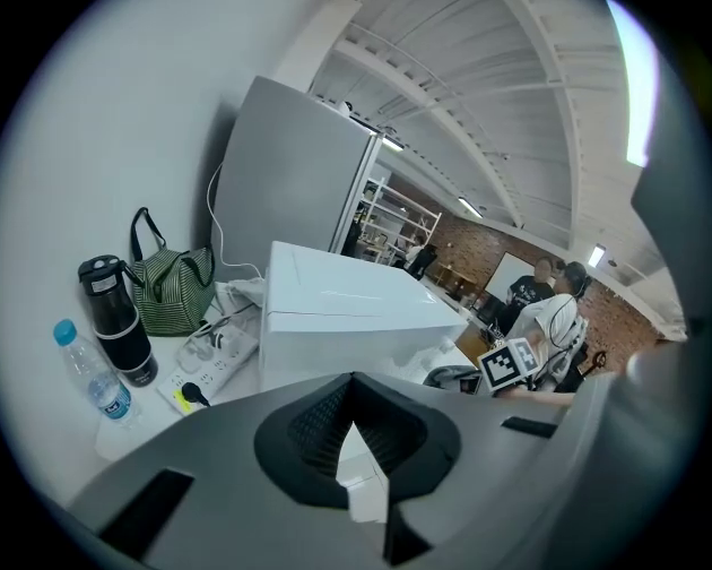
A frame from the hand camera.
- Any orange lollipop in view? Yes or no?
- No
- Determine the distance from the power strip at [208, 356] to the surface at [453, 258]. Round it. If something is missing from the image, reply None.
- 521 cm
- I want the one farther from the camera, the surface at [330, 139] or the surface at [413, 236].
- The surface at [413, 236]
